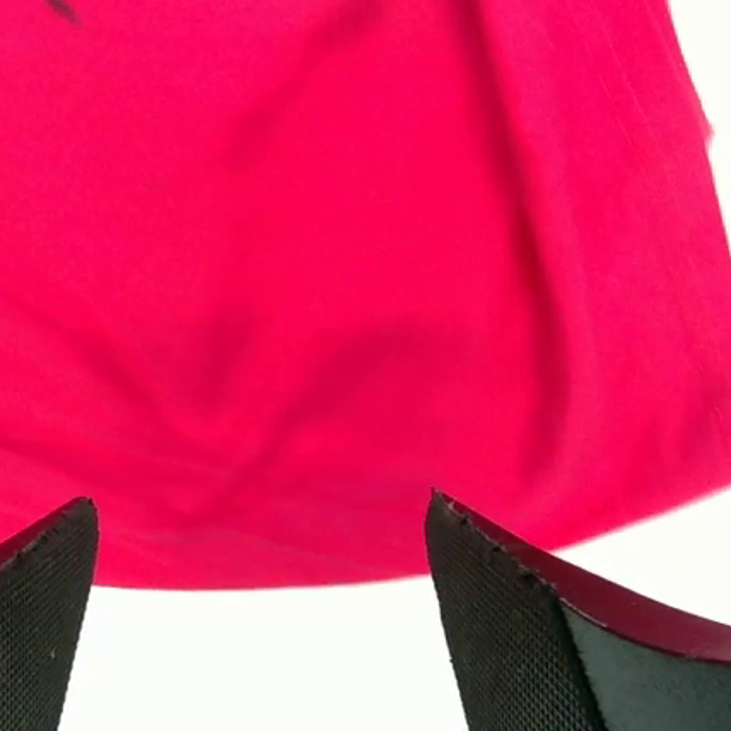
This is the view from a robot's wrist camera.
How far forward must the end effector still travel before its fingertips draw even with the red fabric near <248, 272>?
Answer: Roughly 117 millimetres.
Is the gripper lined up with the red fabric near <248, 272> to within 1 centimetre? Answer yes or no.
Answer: No.
